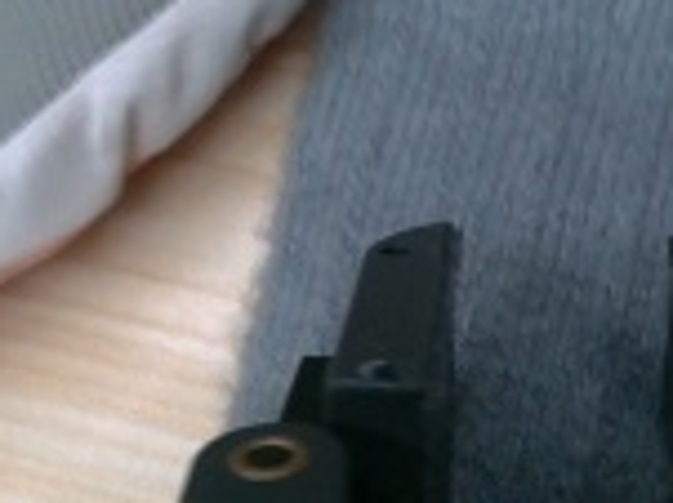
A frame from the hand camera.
Operator: depth from camera for the spot at (394, 206)
I need it in centimeters.
Robot: 14 cm.
Operator: depth from camera for the spot at (109, 451)
I need it in centimeters.
Robot: 13 cm.
Operator: depth from camera for the spot at (135, 162)
I need it in centimeters.
Robot: 13 cm.
Operator: depth from camera for the spot at (470, 55)
I need it in centimeters.
Robot: 15 cm.
Operator: depth from camera for the spot at (367, 42)
I need it in centimeters.
Robot: 15 cm.
